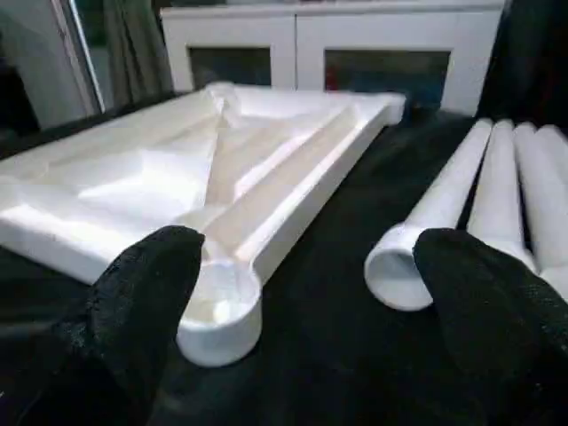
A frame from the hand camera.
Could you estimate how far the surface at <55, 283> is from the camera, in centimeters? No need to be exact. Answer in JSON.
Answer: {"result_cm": 25}
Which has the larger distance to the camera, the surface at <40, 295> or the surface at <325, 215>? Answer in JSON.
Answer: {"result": "surface at <325, 215>"}
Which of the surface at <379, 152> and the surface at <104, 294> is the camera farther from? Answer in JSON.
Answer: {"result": "surface at <379, 152>"}
